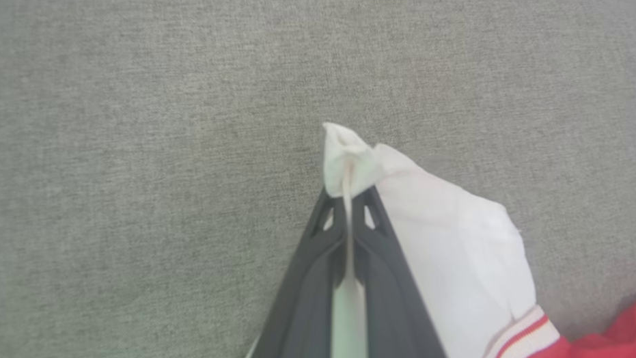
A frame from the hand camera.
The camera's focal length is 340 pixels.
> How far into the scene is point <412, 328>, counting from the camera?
Approximately 2.4in
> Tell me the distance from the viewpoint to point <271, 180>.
Approximately 6.3in
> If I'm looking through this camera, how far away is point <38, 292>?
Approximately 5.8in
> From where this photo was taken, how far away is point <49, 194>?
Approximately 6.0in
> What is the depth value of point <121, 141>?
Approximately 6.2in
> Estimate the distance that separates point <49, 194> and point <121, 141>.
Approximately 1.4in
